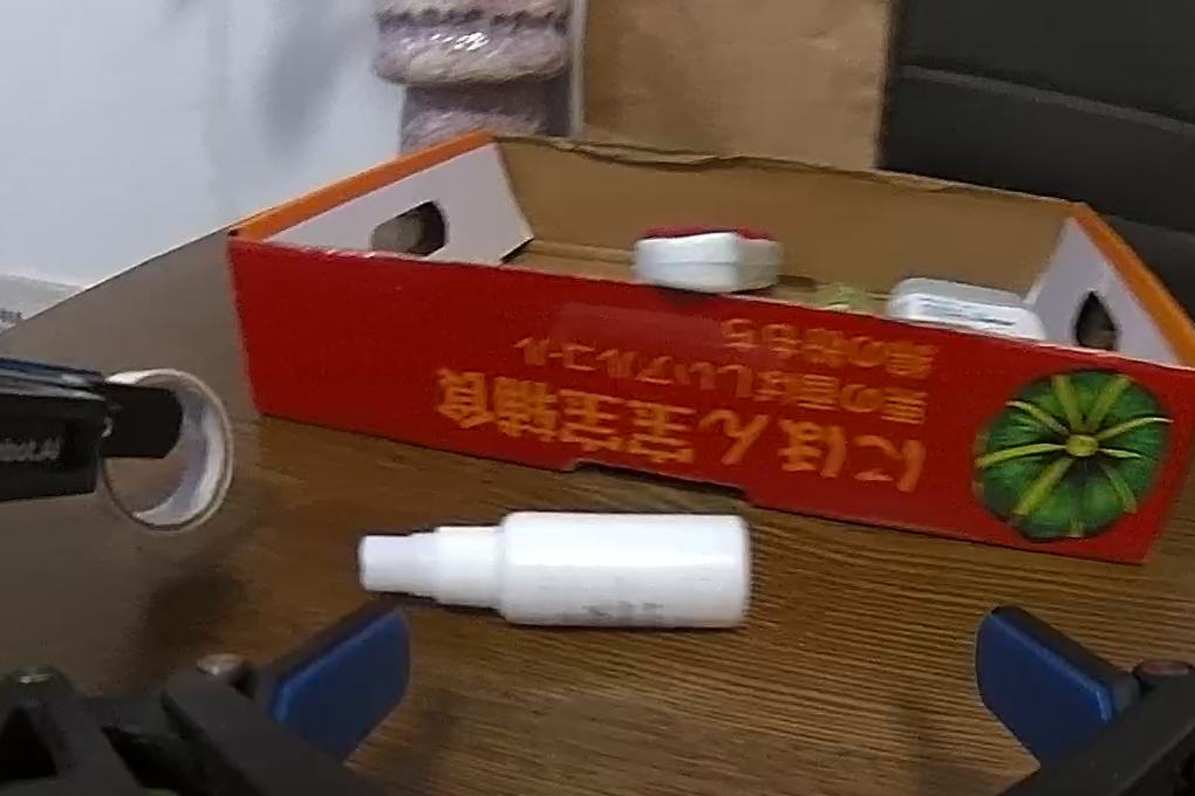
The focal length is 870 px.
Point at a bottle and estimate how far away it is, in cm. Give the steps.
Location: (601, 569)
Edges: (553, 627), (555, 513)
Size in pixels = sqrt((555 - 553)^2 + (627 - 513)^2) = 114 px
True size: about 2.9 cm
Depth = focal length * true size / size in pixels = 870 * 2.9 / 114 = 22.1 cm
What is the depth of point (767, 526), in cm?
26.8
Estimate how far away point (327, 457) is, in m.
0.28
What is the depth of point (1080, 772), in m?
0.07
